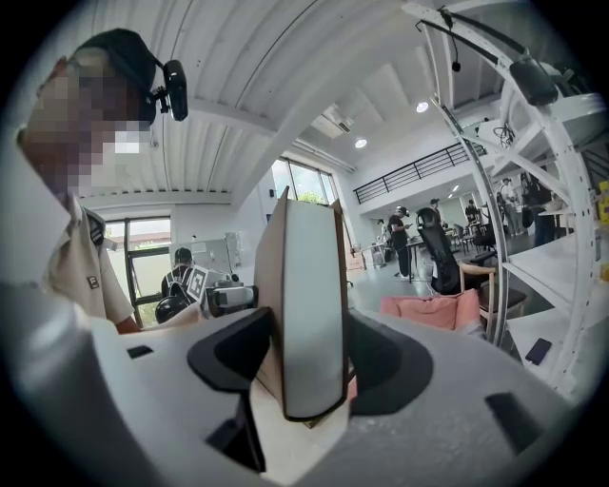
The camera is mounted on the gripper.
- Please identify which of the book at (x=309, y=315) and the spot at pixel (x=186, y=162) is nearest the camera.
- The book at (x=309, y=315).
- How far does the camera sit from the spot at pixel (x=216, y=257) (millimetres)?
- 2039 millimetres.
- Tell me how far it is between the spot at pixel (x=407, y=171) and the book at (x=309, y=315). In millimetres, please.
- 6844 millimetres.
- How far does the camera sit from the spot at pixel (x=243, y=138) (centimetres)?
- 152.6 centimetres.
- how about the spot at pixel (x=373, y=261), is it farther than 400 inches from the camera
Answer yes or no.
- No.
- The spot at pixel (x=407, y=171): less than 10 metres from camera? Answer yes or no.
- Yes.
